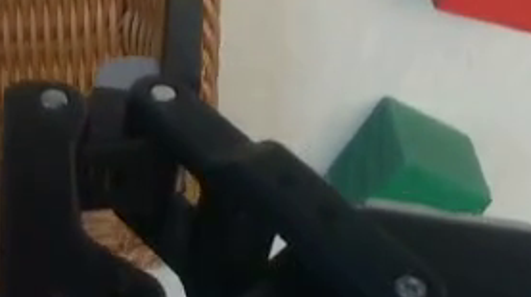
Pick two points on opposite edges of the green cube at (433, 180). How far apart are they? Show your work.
Real size ~ 7.1 cm
Opposite edges: (351, 139), (486, 206)
Apparent size = sqrt((486 - 351)**2 + (206 - 139)**2) = 151 px
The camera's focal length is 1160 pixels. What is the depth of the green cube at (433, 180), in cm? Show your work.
Depth = focal length * real size / apparent size = 1160 * 7.1 / 151 = 54.5 cm
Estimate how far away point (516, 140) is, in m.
0.556
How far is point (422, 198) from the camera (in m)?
0.509
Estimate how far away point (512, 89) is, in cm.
53.6
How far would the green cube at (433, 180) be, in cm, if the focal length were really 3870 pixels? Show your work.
Depth = focal length * real size / apparent size = 3870 * 7.1 / 151 = 182.0 cm
